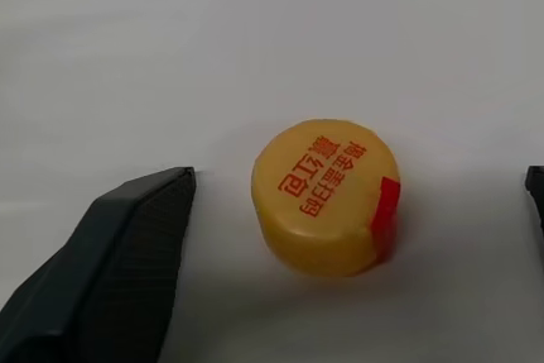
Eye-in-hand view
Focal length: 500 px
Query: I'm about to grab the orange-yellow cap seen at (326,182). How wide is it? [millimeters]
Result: Approximately 27 mm.
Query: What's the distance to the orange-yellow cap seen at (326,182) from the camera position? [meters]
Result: I'd estimate 0.092 m.
